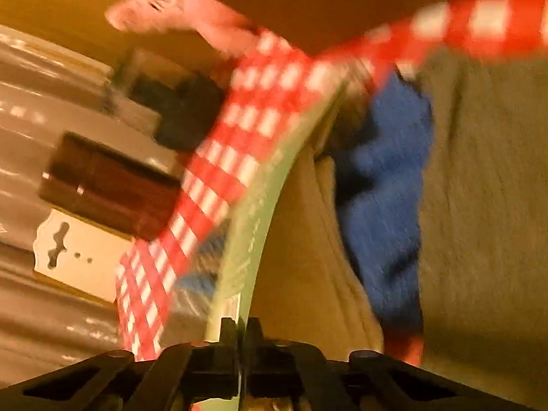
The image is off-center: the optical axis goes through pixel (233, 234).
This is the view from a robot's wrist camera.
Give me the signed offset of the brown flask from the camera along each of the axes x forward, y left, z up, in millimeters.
(483, 204, 77)
